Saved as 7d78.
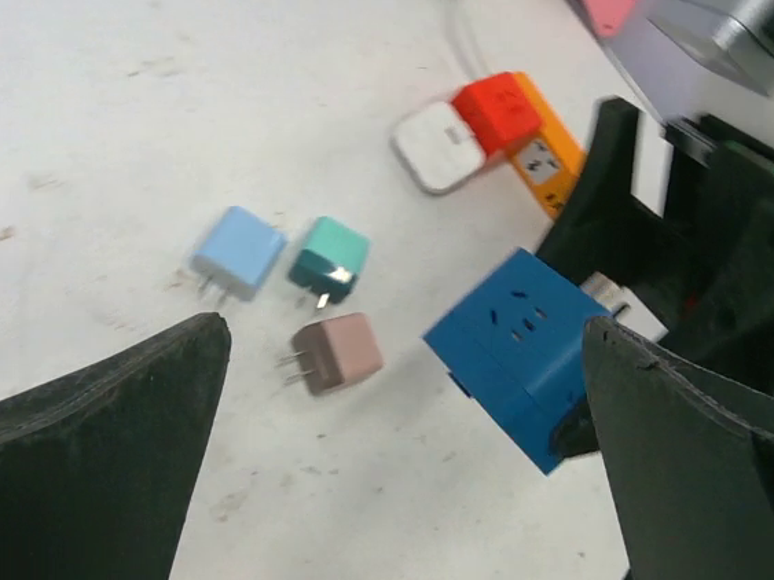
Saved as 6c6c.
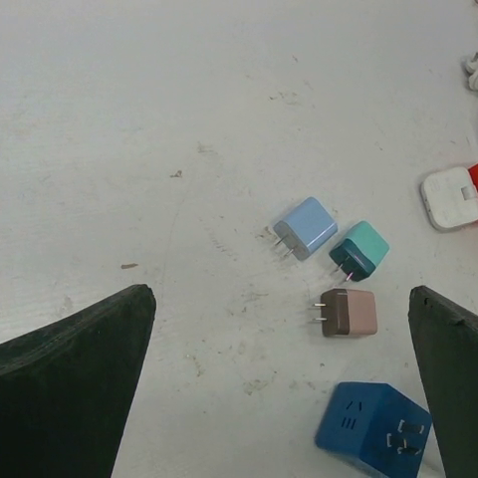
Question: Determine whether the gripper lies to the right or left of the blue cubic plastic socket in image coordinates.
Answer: left

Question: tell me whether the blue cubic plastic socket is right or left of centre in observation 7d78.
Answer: right

